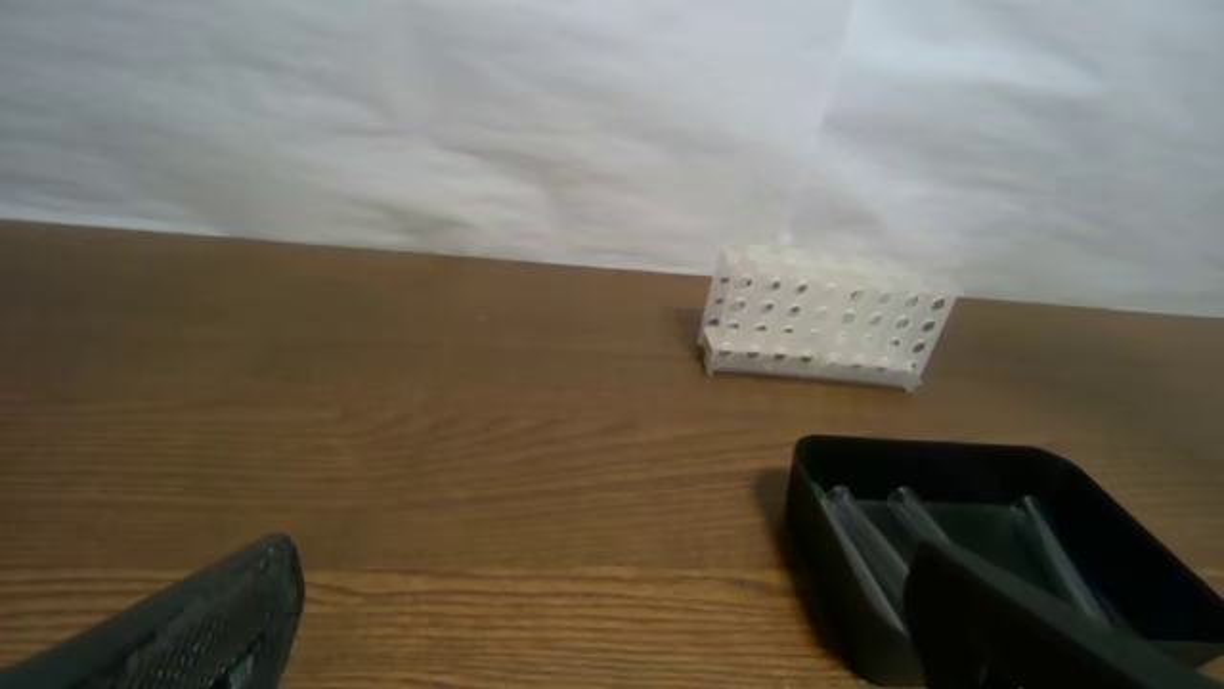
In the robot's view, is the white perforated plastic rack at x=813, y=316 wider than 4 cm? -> yes
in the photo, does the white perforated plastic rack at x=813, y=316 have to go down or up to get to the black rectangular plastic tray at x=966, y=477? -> down
